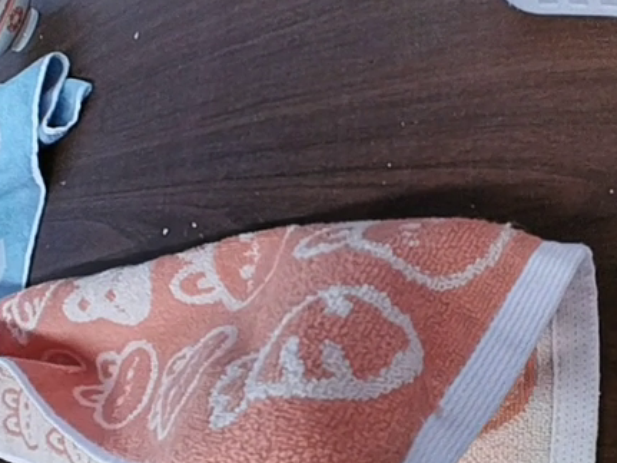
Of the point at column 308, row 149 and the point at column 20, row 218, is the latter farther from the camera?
Yes.

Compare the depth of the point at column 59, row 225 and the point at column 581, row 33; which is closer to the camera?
Weighing the point at column 59, row 225 against the point at column 581, row 33 for camera distance, the nearer is the point at column 581, row 33.

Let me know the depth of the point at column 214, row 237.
The estimated depth of the point at column 214, row 237 from the camera is 8.7 in.

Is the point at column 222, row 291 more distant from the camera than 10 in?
No.

